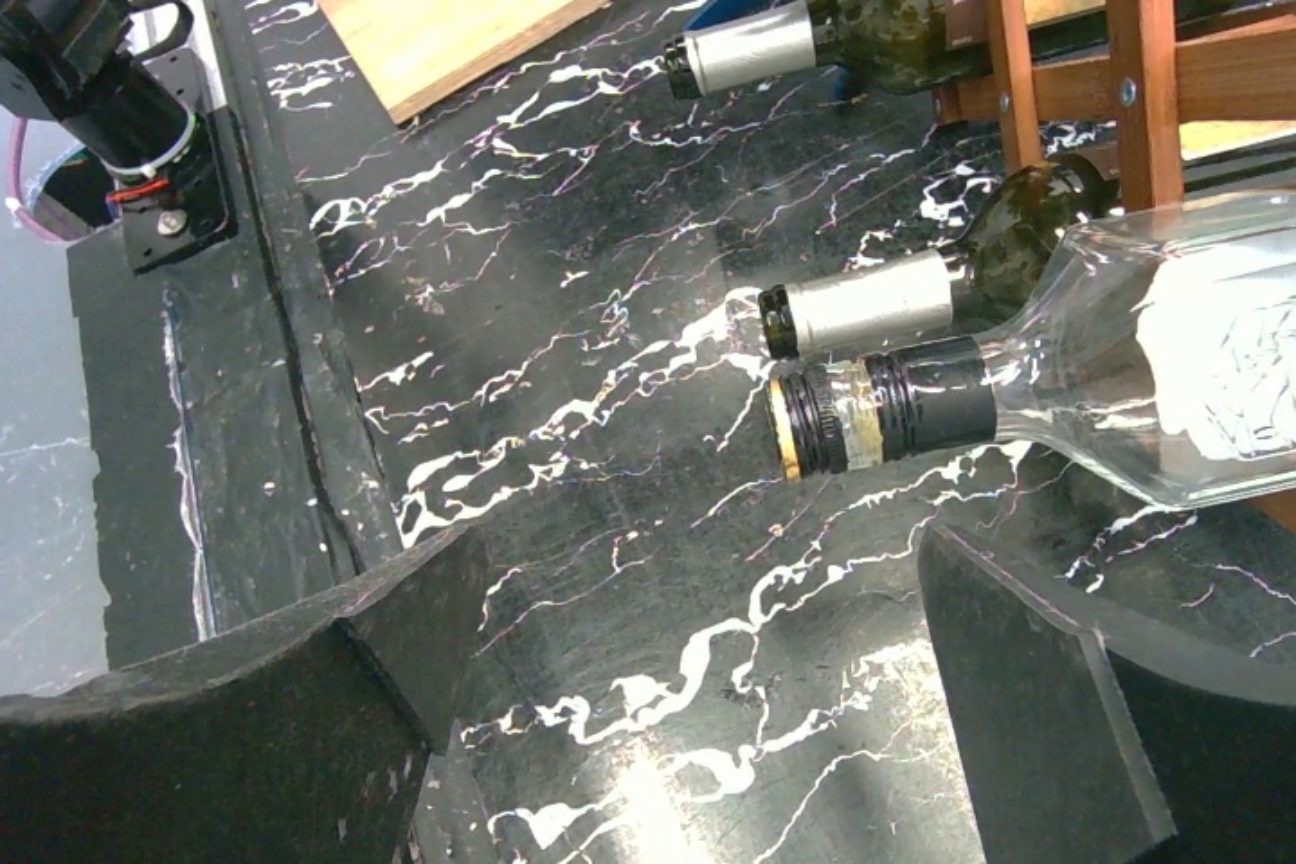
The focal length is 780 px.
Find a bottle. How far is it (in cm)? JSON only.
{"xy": [1185, 364], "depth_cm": 17.1}
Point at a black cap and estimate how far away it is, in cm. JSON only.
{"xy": [675, 53], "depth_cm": 35.9}
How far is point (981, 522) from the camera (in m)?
0.335
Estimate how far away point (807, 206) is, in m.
0.420
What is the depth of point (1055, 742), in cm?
9.3
